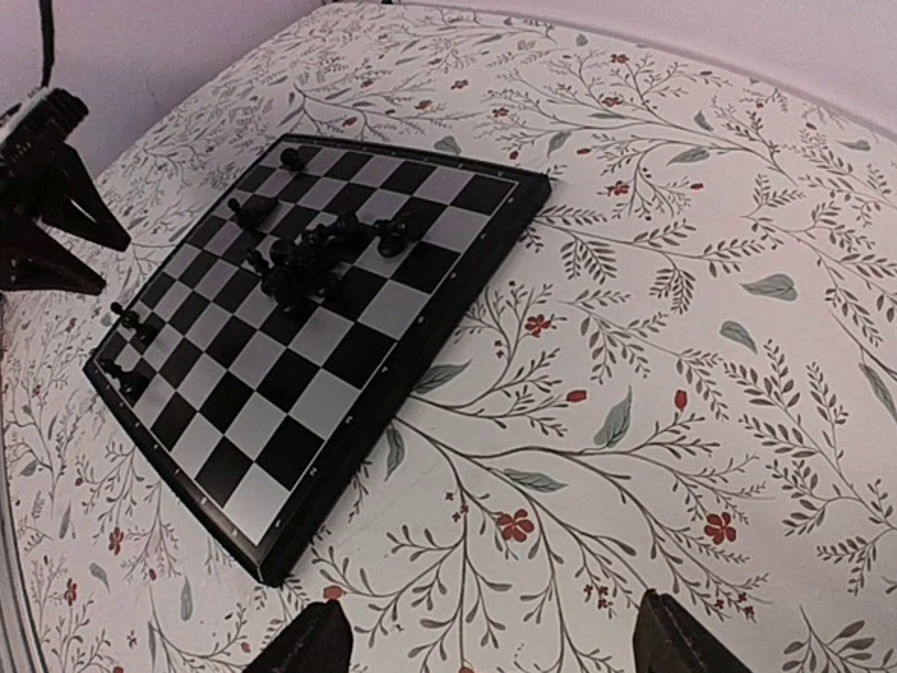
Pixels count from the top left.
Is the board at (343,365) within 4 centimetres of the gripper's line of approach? no
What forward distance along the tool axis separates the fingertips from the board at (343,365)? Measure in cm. 18.2 centimetres
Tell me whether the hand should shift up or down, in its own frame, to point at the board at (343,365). down
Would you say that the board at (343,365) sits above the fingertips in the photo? yes
